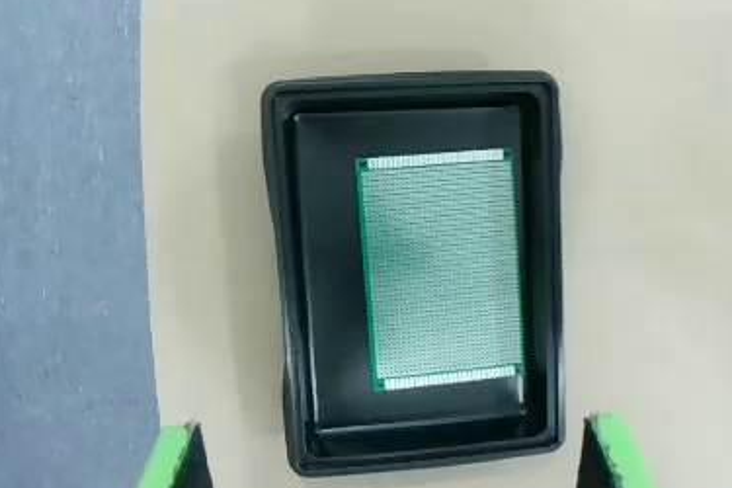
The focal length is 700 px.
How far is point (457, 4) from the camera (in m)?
0.35
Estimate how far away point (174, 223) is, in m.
0.34
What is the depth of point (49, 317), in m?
1.19
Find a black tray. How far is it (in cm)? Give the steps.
Location: (326, 123)
Endpoints: (408, 76), (427, 465)
Apparent size = √((427 − 408)² + (465 − 76)²) = 389 px
Physical size ≈ 18.9 cm
Depth = focal length × physical size ÷ apparent size = 700 × 18.9 ÷ 389 = 34.0 cm
